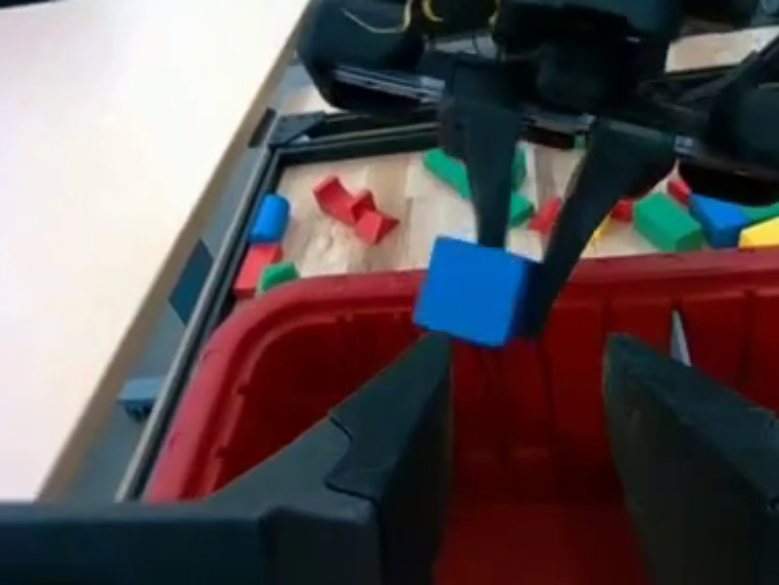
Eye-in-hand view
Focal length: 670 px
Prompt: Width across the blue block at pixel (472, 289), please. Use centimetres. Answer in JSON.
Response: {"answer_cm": 3.3}

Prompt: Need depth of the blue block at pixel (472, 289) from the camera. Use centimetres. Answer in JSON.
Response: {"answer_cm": 21.9}

